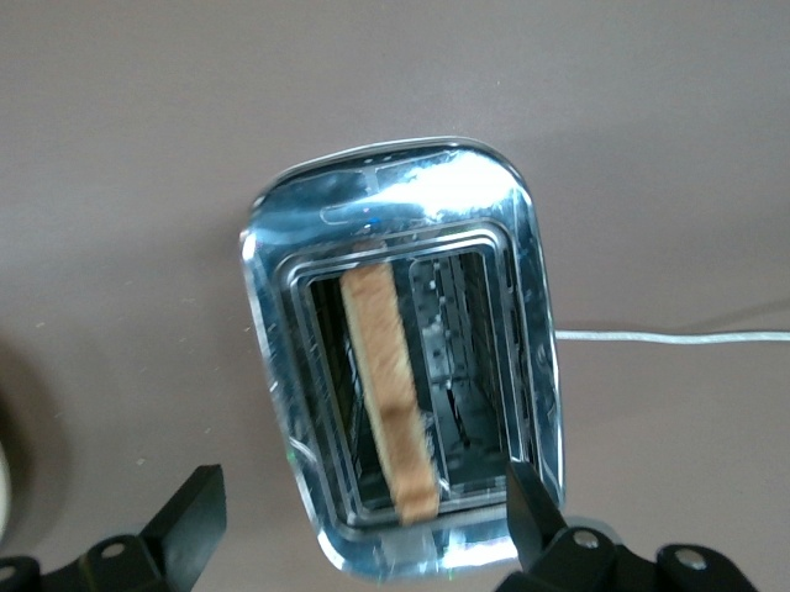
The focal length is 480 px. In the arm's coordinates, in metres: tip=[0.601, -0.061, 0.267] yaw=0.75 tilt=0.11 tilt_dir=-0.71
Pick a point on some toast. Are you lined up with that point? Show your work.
Toast: at (389, 394)
Spot straight below the gripper: (372, 382)
Gap right in the picture ≈ 0.008 m
Gap up in the picture ≈ -0.006 m
Picture right, in the arm's axes = (cos(yaw), sin(yaw)) = (cos(0.75), sin(0.75)) = (0.732, 0.682)
Picture up, in the arm's axes = (-sin(yaw), cos(yaw)) = (-0.682, 0.732)
Move = gap right · picture right + gap up · picture up = 0.008 · (0.732, 0.682) + (-0.006) · (-0.682, 0.732) = (0.010, 0.001) m
New position = tip + move = (0.601, -0.061) + (0.010, 0.001) = (0.611, -0.060) m
Distance to move = √(0.010² + 0.001²) = 0.010 m
Lined up (within 0.02 m)? 0.010 < 0.02, so yes
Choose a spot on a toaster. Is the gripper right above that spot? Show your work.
Toaster: at (530, 284)
Spot straight below the gripper: (372, 382)
Gap right in the picture ≈ 0.081 m
Gap up in the picture ≈ 0.046 m
Picture right, in the arm's axes = (cos(yaw), sin(yaw)) = (cos(0.75), sin(0.75)) = (0.732, 0.682)
Picture up, in the arm's axes = (-sin(yaw), cos(yaw)) = (-0.682, 0.732)
Move = gap right · picture right + gap up · picture up = 0.081 · (0.732, 0.682) + 0.046 · (-0.682, 0.732) = (0.028, 0.089) m
New position = tip + move = (0.601, -0.061) + (0.028, 0.089) = (0.629, 0.028) m
Distance to move = √(0.028² + 0.089²) = 0.093 m
Lined up (within 0.02 m)? 0.093 ≥ 0.02, so no
